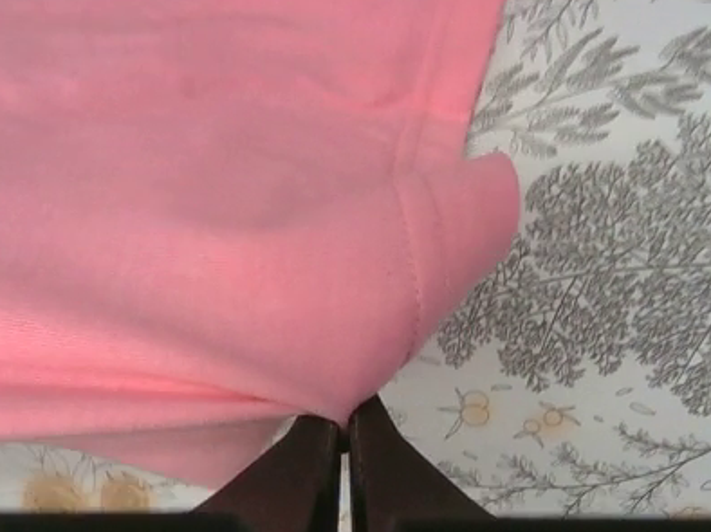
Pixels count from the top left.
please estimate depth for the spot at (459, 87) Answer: Approx. 25.6 centimeters
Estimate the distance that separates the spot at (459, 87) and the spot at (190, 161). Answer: Approx. 9.8 centimeters
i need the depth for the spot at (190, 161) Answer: Approx. 24.2 centimeters
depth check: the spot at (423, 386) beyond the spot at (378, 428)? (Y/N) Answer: Y
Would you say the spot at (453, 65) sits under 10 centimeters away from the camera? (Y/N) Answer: N
